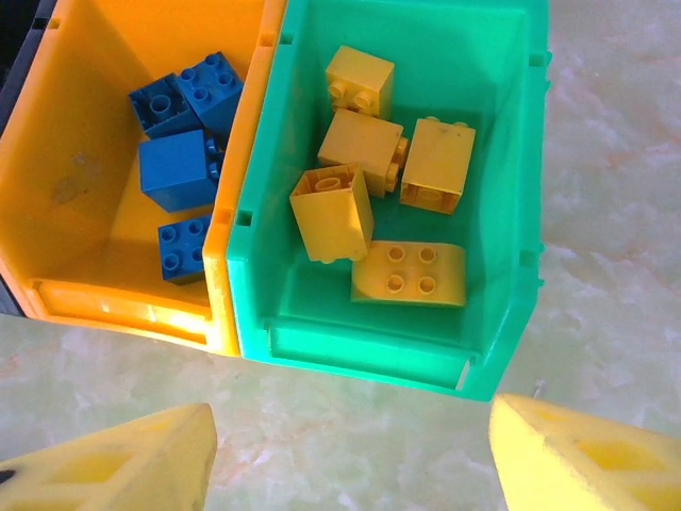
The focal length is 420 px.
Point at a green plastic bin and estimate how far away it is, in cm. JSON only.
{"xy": [469, 58], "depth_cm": 21.1}
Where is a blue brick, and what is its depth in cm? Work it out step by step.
Position in the image: (181, 164)
Edges: (174, 135), (189, 208)
Size in the image = √((189 − 174)² + (208 − 135)²) = 75 px
Real size ≈ 4.3 cm
Distance = focal length × real size ÷ size in the image = 420 × 4.3 ÷ 75 = 24.1 cm
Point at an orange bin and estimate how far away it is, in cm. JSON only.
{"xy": [79, 245], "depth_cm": 23.4}
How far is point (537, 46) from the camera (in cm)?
17.9
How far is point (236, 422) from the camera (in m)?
0.23
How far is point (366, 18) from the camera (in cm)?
20.1
